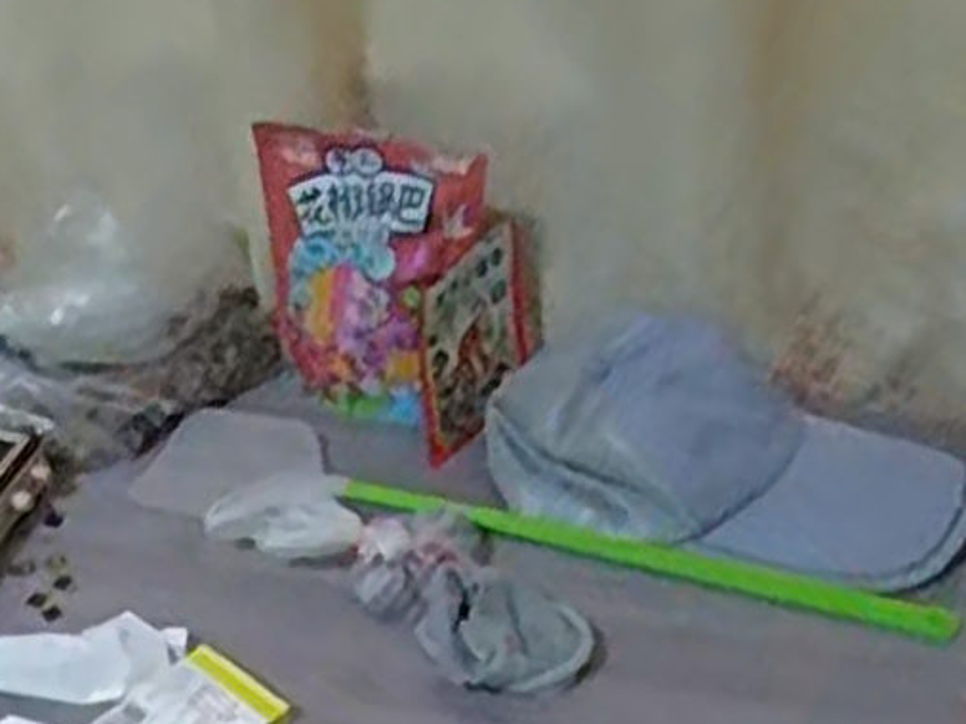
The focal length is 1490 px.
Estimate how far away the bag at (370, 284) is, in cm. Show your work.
Endpoints: (370, 132), (370, 419)
True span ≈ 19.0 cm
Apparent span = 419 - 132 = 287 px
Distance from the camera = focal length · true span / apparent span = 1490 · 19.0 / 287 = 98.6 cm
